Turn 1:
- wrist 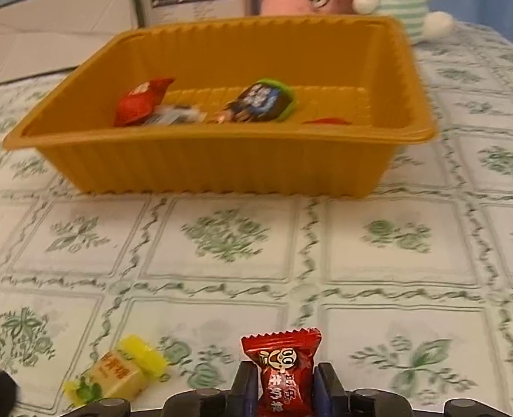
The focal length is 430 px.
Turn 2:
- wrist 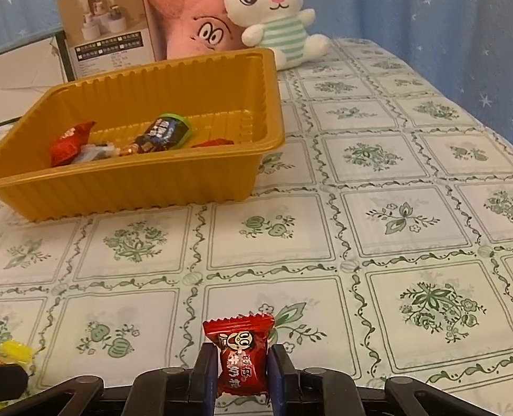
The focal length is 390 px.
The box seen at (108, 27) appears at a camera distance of 51.2cm.
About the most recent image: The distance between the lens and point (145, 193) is 29.3cm.
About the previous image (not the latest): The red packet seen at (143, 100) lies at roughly 34.5cm from the camera.
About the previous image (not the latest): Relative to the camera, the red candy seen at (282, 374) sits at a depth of 13.1cm.
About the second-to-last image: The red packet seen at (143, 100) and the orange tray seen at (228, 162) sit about 13.5cm from each other.
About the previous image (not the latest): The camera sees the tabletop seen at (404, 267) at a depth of 21.7cm.
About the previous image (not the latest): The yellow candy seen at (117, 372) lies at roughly 17.1cm from the camera.
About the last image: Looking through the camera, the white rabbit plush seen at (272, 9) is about 49.3cm away.
